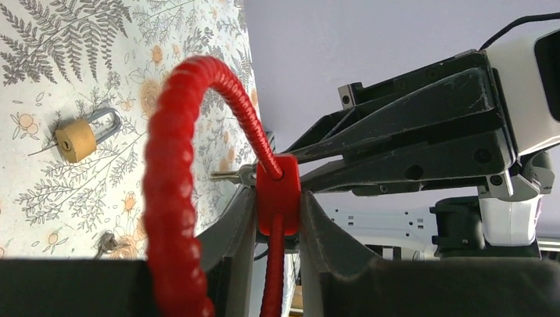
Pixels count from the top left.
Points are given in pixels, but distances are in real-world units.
Find the distance between the spot at pixel <84, 208> and the spot at pixel <42, 4>. Round it.

17 cm

Compute the depth difference, the spot at pixel <371, 34> minus the spot at pixel <339, 294>. Round it.

65 cm

depth from camera for the spot at pixel <381, 19>
Round it.

69 cm

Compute the depth of the spot at pixel <42, 4> in camera coordinates. Round it.

25 cm

The spot at pixel <84, 208> or the spot at pixel <10, 78>, farther from camera?

the spot at pixel <84, 208>

Say the depth of the spot at pixel <61, 83>. Round it.

27 cm

